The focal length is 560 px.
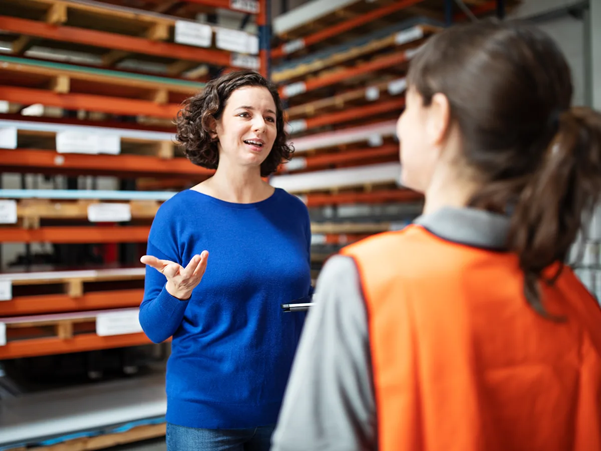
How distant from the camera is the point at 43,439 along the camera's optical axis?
320 cm

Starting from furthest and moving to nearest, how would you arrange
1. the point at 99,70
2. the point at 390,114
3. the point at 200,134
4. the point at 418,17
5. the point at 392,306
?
the point at 390,114, the point at 418,17, the point at 99,70, the point at 200,134, the point at 392,306

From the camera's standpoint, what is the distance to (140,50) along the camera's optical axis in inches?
146

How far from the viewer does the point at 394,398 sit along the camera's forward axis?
0.84 m

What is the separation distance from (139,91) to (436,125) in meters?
3.32

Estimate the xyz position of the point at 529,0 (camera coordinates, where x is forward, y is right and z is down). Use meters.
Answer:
(7.21, 2.92, -2.88)

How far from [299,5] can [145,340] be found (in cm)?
752

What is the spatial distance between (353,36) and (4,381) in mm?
5108

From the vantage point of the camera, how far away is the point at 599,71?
256 inches

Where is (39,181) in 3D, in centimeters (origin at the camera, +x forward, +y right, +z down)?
(895, -414, -70)

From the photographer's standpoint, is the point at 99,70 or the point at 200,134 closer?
the point at 200,134

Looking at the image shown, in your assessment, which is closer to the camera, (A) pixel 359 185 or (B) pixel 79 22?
(B) pixel 79 22

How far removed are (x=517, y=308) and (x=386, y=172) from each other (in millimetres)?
4987

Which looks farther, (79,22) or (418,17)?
(418,17)

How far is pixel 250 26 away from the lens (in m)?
9.27

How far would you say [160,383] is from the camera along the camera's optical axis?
4.15 m

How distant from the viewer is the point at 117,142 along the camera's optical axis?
3520 mm

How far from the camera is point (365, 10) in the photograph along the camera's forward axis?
6.20 metres

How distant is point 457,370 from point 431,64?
50 cm

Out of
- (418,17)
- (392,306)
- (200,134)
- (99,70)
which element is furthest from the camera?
(418,17)

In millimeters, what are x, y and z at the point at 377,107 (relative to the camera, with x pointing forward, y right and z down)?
(6031, 822, -1261)

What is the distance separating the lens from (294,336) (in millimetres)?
2104

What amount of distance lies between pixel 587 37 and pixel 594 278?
289 centimetres
